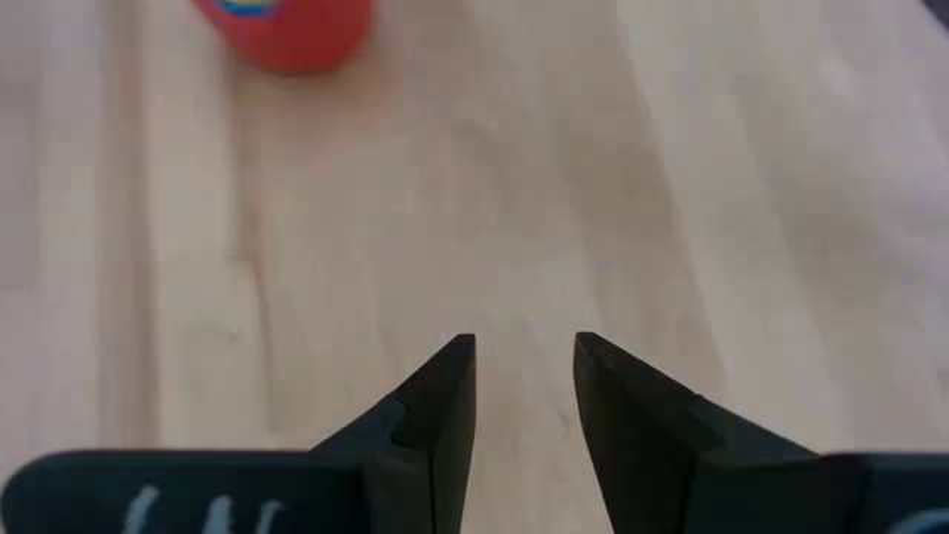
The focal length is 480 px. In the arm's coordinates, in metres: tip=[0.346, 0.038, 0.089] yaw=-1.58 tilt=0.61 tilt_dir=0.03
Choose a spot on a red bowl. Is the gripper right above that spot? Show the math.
Red bowl: at (298, 37)
Going straight down, the gripper lands at: (508, 368)
Offset right in the image: about -0.088 m
Offset up in the image: about 0.137 m
Image right, in the arm's axes = (cos(yaw), sin(yaw)) = (cos(-1.58), sin(-1.58)) = (-0.009, -1.000)
Image up, in the arm's axes = (-sin(yaw), cos(yaw)) = (1.000, -0.009)
Move = offset right * image right + offset up * image up = -0.088 * (-0.009, -1.000) + 0.137 * (1.000, -0.009) = (0.138, 0.087) m
New position = tip + move = (0.346, 0.038) + (0.138, 0.087) = (0.484, 0.125) m
Distance to move = sqrt(0.138^2 + 0.087^2) = 0.163 m
Lined up (within 0.02 m)? 0.163 >= 0.02, so no
